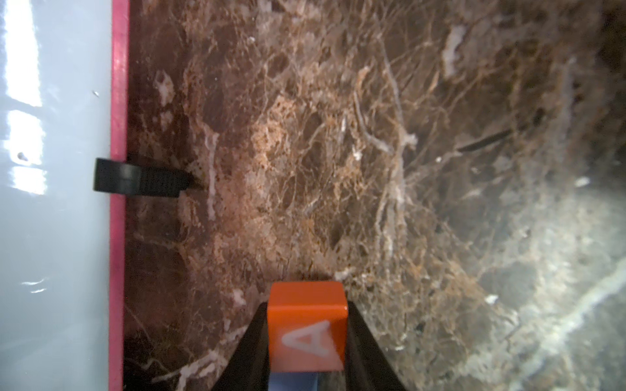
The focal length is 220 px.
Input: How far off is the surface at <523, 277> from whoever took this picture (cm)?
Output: 8 centimeters from the camera.
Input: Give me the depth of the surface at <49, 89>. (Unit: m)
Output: Estimated at 0.09 meters.
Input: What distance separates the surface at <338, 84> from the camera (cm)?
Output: 9 centimeters, roughly.
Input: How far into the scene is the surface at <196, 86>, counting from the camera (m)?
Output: Around 0.11 meters.
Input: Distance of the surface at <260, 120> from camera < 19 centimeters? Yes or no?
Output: yes
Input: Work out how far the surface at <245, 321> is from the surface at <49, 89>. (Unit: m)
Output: About 0.13 meters apart.
